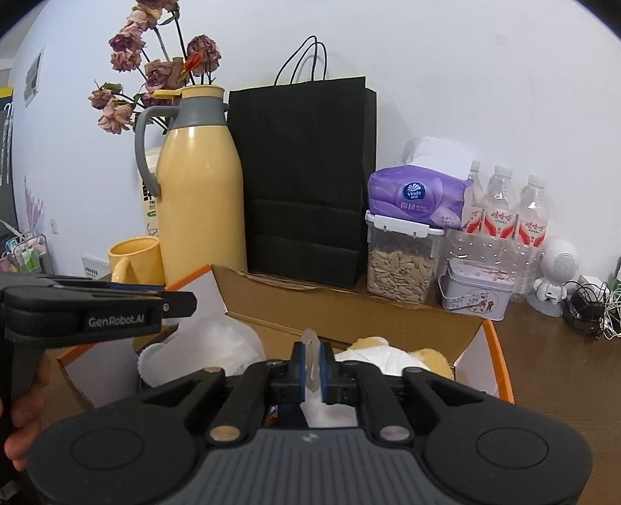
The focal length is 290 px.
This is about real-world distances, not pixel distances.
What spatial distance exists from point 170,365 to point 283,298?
15.9 cm

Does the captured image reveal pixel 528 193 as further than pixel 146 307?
Yes

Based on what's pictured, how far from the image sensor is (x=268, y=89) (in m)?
0.395

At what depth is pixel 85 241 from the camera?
951mm

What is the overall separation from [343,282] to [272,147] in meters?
0.248

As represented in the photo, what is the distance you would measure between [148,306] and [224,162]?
298 millimetres

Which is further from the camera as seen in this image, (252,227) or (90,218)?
(90,218)

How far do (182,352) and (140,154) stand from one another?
0.871ft

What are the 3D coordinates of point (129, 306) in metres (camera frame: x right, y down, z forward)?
(-0.082, 0.012, 0.110)

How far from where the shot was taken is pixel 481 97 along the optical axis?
35.7 centimetres

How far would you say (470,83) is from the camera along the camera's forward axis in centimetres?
35.3

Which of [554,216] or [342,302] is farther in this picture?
[554,216]

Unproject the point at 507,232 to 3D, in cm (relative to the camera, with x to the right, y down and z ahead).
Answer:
(32.2, -7.9, 39.1)

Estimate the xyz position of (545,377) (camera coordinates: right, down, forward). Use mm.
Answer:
(287, 119, 253)

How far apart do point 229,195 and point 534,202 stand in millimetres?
490

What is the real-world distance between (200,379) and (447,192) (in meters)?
0.346

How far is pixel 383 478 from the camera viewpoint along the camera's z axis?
1.65 inches

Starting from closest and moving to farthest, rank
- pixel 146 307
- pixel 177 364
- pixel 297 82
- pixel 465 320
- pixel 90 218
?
pixel 146 307 → pixel 177 364 → pixel 465 320 → pixel 297 82 → pixel 90 218

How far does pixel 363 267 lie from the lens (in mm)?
467

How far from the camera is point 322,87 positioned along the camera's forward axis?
357 mm

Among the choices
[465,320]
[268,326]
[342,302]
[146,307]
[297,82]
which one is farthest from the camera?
[297,82]

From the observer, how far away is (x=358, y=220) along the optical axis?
0.417 m

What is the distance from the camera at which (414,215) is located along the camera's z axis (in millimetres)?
360
